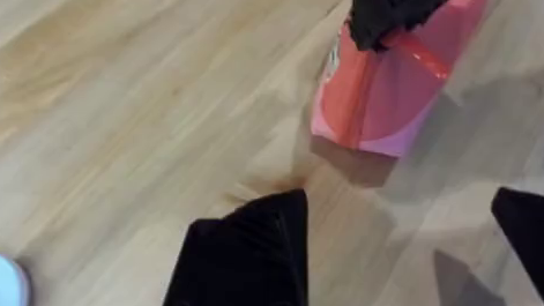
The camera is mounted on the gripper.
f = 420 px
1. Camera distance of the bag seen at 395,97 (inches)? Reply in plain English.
In camera coordinates, the bag seen at 395,97 has a depth of 10.9in.
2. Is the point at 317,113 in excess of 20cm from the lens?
yes
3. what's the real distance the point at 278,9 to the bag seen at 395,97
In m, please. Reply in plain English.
The direct distance between the point at 278,9 and the bag seen at 395,97 works out to 0.202m.
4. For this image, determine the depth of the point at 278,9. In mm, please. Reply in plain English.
In camera coordinates, the point at 278,9 has a depth of 432mm.
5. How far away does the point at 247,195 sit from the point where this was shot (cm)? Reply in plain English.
In camera coordinates, the point at 247,195 has a depth of 33.0cm.
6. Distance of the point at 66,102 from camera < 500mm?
yes
